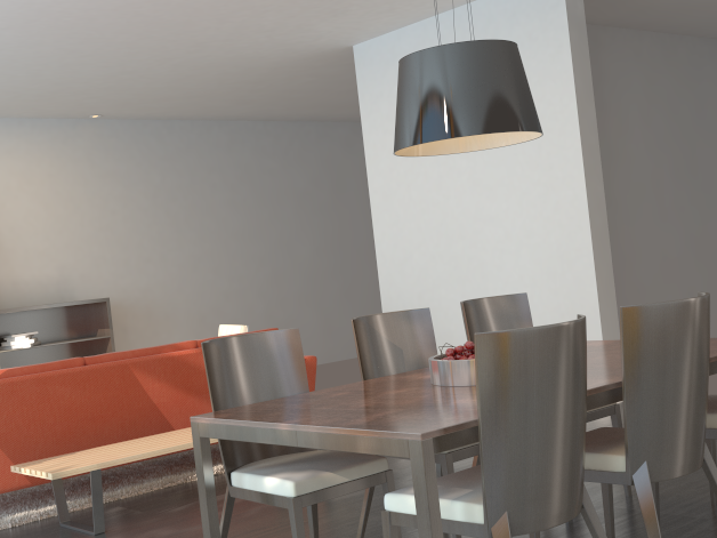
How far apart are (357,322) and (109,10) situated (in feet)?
12.0

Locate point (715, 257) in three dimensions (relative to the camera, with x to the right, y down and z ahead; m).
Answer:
(3.62, -0.11, 10.53)

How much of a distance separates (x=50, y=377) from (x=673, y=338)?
346 centimetres

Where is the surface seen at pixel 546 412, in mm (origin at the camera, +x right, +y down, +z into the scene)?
(522, 401, 2851)

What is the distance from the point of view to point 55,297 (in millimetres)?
10632

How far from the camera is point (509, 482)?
2842 millimetres

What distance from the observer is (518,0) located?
7.66 m

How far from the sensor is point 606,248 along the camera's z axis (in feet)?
24.6

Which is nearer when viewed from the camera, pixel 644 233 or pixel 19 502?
pixel 19 502

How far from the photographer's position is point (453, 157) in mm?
8267

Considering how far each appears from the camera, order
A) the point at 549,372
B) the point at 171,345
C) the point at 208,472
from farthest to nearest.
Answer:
the point at 171,345
the point at 208,472
the point at 549,372

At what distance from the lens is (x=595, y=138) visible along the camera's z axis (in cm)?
749

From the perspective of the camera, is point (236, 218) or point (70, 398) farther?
point (236, 218)

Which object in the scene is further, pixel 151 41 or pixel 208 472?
pixel 151 41

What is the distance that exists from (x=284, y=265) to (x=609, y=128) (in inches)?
188

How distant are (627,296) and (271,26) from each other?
4.09m

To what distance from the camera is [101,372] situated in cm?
565

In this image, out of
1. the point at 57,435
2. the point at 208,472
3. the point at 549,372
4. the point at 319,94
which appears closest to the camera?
the point at 549,372

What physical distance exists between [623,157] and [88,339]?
5.51m

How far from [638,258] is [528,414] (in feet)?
23.4

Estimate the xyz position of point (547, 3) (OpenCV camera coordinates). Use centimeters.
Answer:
(137, -193, 748)

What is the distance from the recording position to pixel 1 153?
34.0 feet

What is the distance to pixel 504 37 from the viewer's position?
779 centimetres
